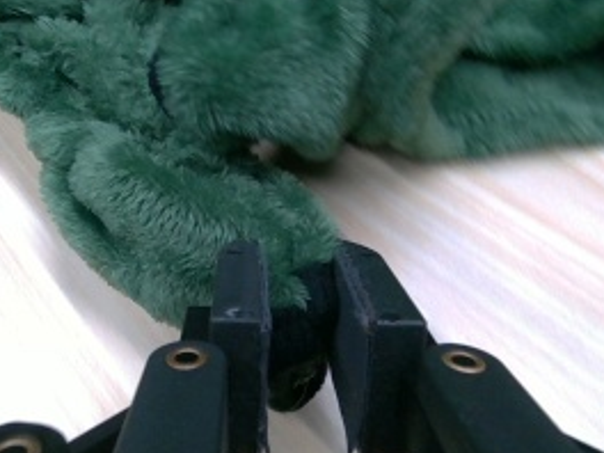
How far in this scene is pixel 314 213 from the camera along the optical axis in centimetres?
9.9

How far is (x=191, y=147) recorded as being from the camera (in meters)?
0.11

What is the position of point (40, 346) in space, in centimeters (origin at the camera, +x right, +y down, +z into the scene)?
(-7.0, 3.2, 12.5)

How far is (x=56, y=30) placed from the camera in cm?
13.0

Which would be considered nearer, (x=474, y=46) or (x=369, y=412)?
(x=369, y=412)

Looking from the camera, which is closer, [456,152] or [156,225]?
[156,225]

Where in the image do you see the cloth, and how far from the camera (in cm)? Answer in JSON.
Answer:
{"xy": [335, 72], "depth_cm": 11.0}

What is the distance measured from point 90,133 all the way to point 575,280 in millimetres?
132

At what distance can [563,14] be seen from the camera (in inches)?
6.80

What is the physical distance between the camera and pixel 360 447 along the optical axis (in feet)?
0.25

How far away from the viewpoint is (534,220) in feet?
0.50

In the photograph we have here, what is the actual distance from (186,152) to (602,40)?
5.70 inches

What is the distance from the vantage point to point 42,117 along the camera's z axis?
11.8 centimetres

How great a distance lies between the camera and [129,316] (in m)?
0.13

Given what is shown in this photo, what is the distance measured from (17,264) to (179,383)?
10.4cm

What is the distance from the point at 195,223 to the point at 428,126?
0.300 ft

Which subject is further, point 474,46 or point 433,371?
point 474,46

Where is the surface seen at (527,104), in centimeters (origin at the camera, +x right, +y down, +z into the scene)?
(7.1, -3.9, 16.7)
